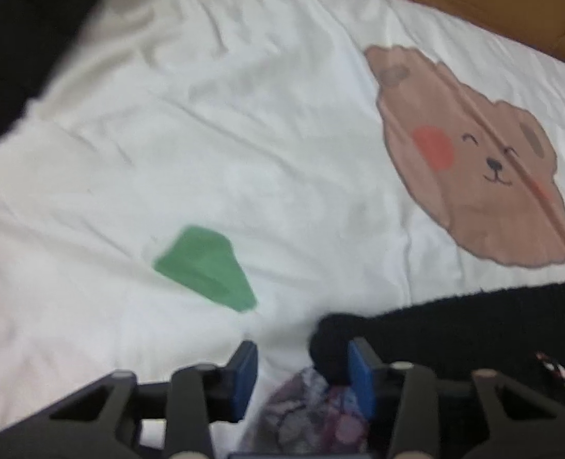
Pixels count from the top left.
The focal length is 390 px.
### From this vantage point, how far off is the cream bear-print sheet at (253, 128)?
~0.241 meters

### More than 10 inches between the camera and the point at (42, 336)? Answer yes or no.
No

